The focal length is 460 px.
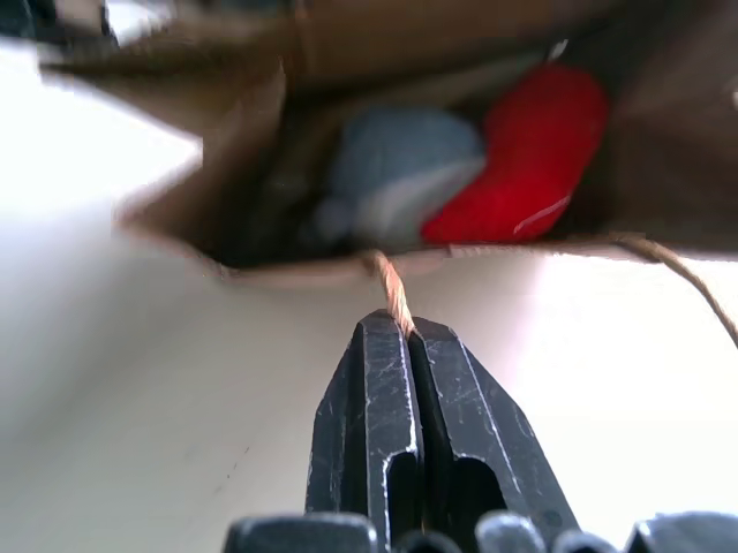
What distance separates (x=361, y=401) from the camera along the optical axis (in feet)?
0.208

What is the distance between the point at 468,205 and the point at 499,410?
0.318ft

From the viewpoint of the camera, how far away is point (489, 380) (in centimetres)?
6.8

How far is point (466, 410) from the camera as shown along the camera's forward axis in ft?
0.205

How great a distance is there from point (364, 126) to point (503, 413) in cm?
13.3

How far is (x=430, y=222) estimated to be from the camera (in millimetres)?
155

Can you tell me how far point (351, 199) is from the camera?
16.1 centimetres

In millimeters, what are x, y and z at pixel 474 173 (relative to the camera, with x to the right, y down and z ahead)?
(38, -35, 152)

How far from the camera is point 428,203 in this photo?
0.152m

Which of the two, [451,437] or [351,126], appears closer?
[451,437]

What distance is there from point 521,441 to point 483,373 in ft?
0.039

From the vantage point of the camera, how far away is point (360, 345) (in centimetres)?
7.4

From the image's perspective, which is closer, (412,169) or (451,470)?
(451,470)

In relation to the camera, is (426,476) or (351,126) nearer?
(426,476)

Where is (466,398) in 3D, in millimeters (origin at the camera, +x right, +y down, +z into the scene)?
(15, 17, 64)

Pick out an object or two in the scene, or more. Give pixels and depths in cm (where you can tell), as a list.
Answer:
- fuzzy grey-blue ball [392, 173]: 15.2 cm
- red chili-shaped toy [525, 156]

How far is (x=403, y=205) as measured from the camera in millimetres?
152
